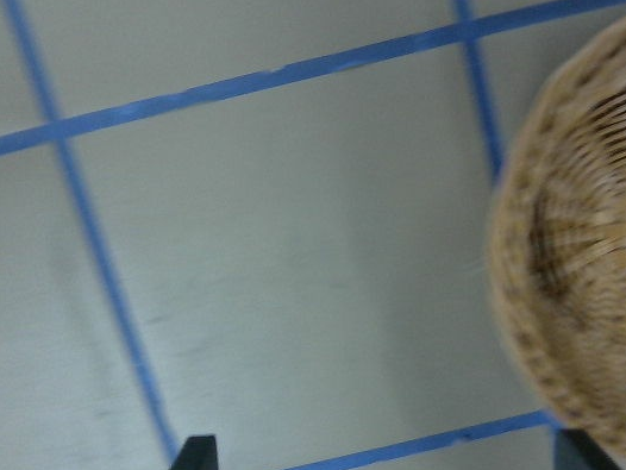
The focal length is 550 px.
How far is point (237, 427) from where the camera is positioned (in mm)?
342

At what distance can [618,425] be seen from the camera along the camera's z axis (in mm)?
285

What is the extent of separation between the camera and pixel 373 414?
34.0cm

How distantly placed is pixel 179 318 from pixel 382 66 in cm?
18.6

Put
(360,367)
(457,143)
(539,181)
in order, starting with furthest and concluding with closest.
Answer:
(360,367) > (457,143) > (539,181)

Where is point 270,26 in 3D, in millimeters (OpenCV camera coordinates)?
(-23, -112, 302)

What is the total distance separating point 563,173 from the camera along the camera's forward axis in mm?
296

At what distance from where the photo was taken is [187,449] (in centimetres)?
13.8

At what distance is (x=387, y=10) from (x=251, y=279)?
16.8 centimetres

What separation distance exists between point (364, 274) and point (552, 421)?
0.15 m

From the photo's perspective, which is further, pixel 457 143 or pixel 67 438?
pixel 67 438

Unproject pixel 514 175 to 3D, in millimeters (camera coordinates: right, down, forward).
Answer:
(104, -31, 281)

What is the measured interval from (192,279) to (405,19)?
18.9 centimetres

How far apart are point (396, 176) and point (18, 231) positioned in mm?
218

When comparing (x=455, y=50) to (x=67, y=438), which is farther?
(x=67, y=438)

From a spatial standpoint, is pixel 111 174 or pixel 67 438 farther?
pixel 67 438

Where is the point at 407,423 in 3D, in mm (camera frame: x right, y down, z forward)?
(59, 118, 340)

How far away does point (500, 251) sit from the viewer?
29.0 cm

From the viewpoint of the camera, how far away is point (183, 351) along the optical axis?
334 mm

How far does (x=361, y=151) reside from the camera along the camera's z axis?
0.31 m

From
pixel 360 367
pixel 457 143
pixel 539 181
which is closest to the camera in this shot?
pixel 539 181

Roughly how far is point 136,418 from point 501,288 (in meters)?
0.23

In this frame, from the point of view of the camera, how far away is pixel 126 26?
30.3 centimetres
